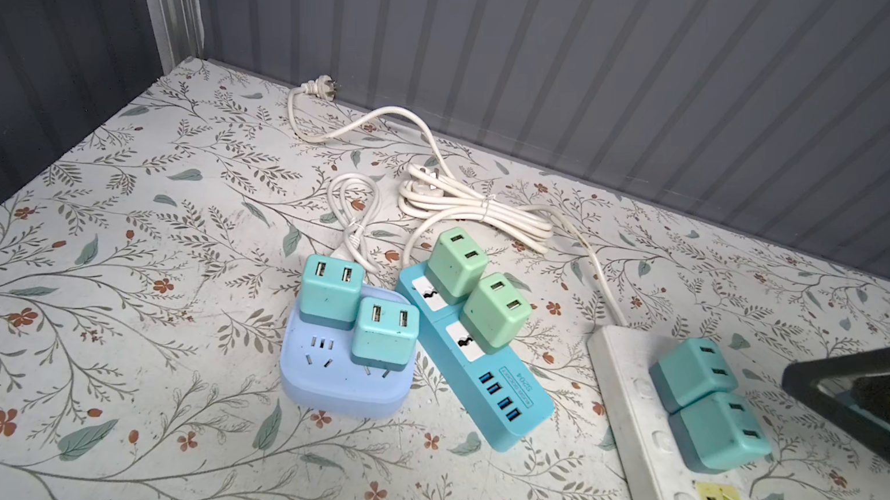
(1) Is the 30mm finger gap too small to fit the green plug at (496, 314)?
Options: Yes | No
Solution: Yes
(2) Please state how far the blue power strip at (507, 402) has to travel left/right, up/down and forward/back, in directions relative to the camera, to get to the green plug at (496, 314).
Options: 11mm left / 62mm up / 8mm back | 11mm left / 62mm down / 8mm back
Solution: 11mm left / 62mm up / 8mm back
